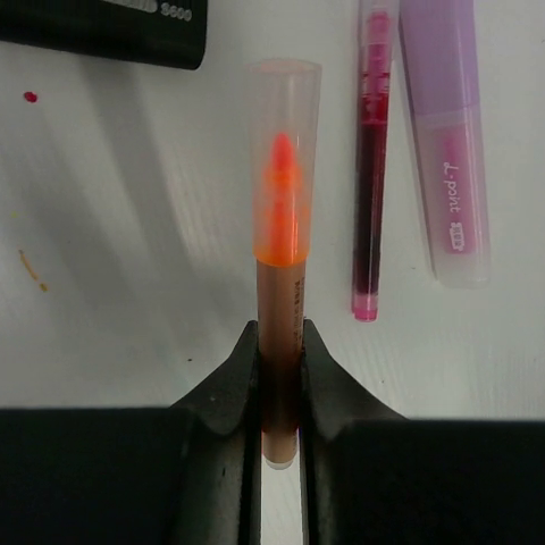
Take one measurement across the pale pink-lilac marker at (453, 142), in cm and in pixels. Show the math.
Real size ≈ 2.5 cm
Opposite edges: (414, 145), (482, 140)
Apparent size = √((482 - 414)² + (145 - 140)²) = 68 px
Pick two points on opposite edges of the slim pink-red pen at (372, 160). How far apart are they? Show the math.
Real size ≈ 1.0 cm
Opposite edges: (356, 159), (385, 161)
Apparent size = √((385 - 356)² + (161 - 159)²) = 29 px
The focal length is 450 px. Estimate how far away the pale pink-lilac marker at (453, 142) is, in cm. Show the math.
Distance = focal length · real size / apparent size = 450 · 2.5 / 68 = 16.5 cm
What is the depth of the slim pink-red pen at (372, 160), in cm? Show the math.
Distance = focal length · real size / apparent size = 450 · 1.0 / 29 = 15.5 cm
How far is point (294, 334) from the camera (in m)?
0.109
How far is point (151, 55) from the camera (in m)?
0.116
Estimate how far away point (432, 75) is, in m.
0.160
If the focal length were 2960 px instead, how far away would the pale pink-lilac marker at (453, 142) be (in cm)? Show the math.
Distance = focal length · real size / apparent size = 2960 · 2.5 / 68 = 108.8 cm
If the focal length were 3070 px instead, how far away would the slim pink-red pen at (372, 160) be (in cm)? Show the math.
Distance = focal length · real size / apparent size = 3070 · 1.0 / 29 = 105.9 cm
